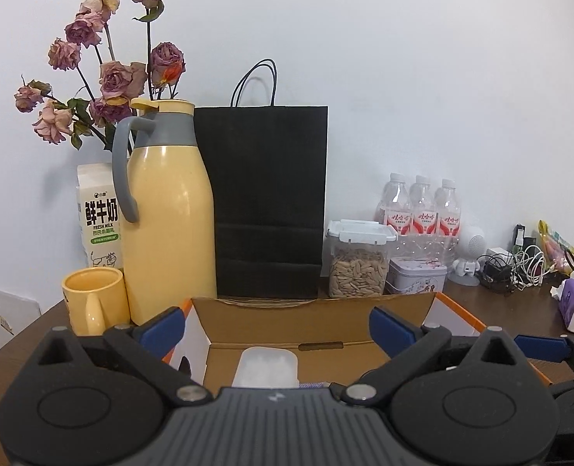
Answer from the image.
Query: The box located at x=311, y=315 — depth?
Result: Looks like 13 inches.
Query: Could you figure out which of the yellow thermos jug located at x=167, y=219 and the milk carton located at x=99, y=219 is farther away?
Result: Looks like the milk carton.
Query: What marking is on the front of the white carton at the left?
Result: It has large black East Asian characters printed on it, with some green print below.
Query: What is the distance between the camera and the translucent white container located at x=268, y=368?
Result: 7 inches or so.
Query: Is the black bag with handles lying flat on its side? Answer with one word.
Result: No
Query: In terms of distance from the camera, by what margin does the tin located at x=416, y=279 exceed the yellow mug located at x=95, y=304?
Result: Something like 8 inches.
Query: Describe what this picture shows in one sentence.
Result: A black gripper with blue-tipped ends is in front of an open cardboard box on a dark table, with a yellow pitcher and mug, dried-looking flowers, a white carton, a black bag, a clear container of snacks, water bottles and some cables around it.
